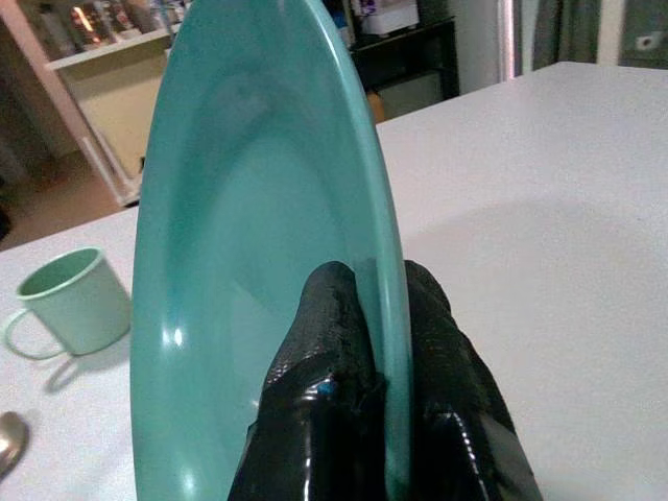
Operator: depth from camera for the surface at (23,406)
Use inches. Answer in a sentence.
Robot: In this image, the depth of the surface at (23,406) is roughly 14.3 inches.
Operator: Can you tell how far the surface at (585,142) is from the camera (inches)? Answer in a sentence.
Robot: The range from the camera to the surface at (585,142) is 19.8 inches.
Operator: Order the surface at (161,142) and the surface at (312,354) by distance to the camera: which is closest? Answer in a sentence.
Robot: Checking the surface at (161,142) against the surface at (312,354), the one with less depth is the surface at (312,354).
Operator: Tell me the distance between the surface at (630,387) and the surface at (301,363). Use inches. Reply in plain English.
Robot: Straight-line distance, the surface at (630,387) to the surface at (301,363): 9.9 inches.
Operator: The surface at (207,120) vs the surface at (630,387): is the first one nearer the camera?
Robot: Yes.
